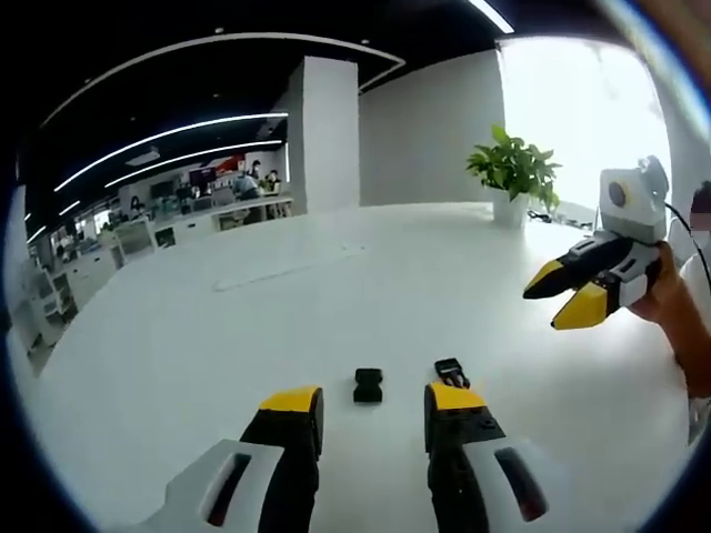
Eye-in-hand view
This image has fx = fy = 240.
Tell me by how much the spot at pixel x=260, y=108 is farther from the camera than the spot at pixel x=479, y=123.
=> 1.25 m
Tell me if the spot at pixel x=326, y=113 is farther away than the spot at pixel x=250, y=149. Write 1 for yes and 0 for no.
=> 0
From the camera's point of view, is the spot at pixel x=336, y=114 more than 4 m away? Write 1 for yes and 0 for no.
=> 0
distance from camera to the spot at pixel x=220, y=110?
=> 2.69 m
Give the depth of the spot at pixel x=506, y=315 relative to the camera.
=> 0.22 m
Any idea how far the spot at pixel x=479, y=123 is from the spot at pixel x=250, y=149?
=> 4.42 m
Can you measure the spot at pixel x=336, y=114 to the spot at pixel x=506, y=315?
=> 2.95 m
